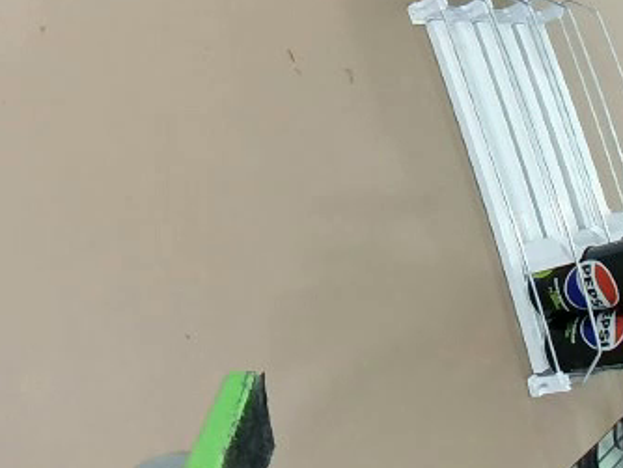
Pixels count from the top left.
Please tell me the depth of the spot at pixel (81, 114) as seen from the camera. Round it.
39 centimeters.
I want the one farther from the camera, the spot at pixel (191, 258) or the spot at pixel (381, 370).
The spot at pixel (381, 370).
Which is closer to where the photo was taken from, the spot at pixel (12, 340) or the spot at pixel (265, 241)?
The spot at pixel (12, 340).
How long would a straight line from the spot at pixel (191, 258) to the spot at pixel (265, 241) be? Round it.
6 centimeters.
The spot at pixel (441, 13) — depth? Round it.
60 centimeters.
What distance is there between the spot at pixel (12, 340) and the spot at pixel (81, 114)? Round it.
14 centimeters.
Is the spot at pixel (493, 321) less than 82 centimeters from the camera? Yes or no?
Yes.
